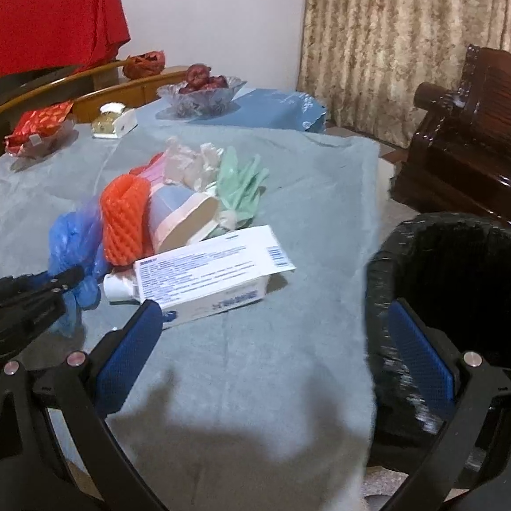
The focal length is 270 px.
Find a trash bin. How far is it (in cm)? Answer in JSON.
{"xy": [499, 296], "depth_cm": 29.4}
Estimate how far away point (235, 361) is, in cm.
19.1
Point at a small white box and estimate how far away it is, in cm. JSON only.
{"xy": [221, 273], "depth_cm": 21.6}
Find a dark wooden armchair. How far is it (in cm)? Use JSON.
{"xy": [485, 153], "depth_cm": 107.8}
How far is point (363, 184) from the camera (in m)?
0.348
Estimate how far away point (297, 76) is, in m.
2.345
